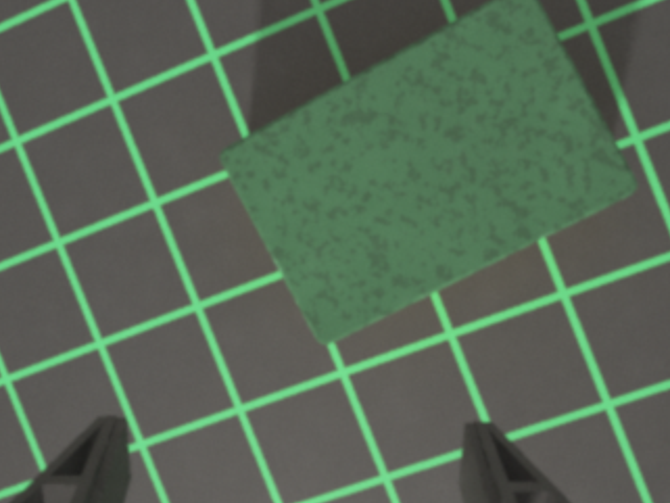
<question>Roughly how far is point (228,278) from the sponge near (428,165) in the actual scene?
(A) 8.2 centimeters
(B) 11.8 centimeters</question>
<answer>A</answer>
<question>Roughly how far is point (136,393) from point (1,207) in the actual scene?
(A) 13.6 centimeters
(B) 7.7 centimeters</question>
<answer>B</answer>
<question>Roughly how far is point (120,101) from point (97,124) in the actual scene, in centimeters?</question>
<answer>1.1 centimeters</answer>
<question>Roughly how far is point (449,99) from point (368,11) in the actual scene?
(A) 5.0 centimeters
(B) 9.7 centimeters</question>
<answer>A</answer>
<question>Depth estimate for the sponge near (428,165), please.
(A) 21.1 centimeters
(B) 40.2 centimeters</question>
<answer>A</answer>
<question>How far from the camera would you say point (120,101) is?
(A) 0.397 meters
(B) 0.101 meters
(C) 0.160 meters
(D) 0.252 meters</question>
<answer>D</answer>
